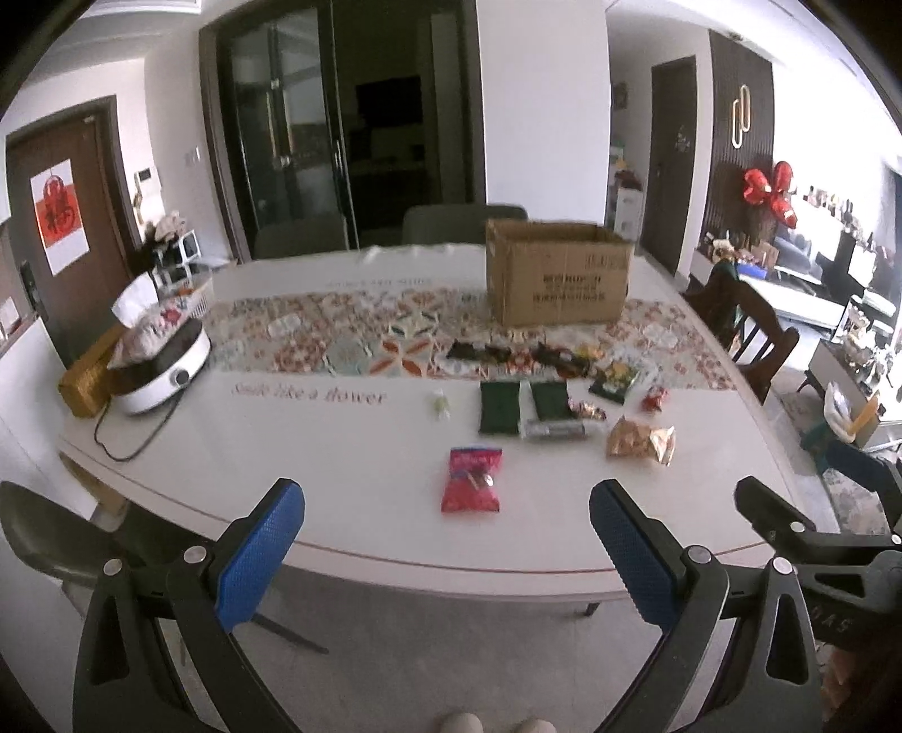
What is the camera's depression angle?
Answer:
38 deg
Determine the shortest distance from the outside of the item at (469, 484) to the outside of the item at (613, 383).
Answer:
16.9 cm
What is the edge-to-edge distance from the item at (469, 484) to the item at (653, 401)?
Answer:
20.6 cm
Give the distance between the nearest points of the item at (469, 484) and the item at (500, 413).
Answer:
3.7 cm
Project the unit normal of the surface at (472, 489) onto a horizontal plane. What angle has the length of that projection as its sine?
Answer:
2 deg
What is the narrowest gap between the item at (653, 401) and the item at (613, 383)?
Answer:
2.4 cm
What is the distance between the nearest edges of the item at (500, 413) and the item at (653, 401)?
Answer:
16.6 cm
